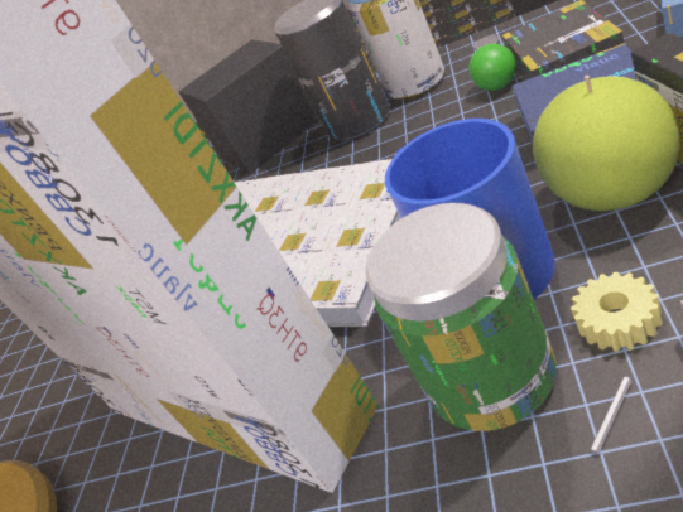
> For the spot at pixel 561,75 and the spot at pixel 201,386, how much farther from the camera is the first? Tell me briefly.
Just about 6 inches.
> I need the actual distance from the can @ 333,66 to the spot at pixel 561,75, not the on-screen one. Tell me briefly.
7 inches or so.
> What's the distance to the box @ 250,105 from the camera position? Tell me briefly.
Approximately 25 inches.
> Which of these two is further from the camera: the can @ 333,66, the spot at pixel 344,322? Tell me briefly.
the can @ 333,66
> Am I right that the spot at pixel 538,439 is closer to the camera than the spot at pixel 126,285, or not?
No.
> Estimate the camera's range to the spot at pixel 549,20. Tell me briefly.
Around 23 inches.
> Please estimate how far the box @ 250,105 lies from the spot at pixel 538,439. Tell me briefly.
About 17 inches, straight-line.
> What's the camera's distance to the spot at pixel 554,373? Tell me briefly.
Approximately 13 inches.
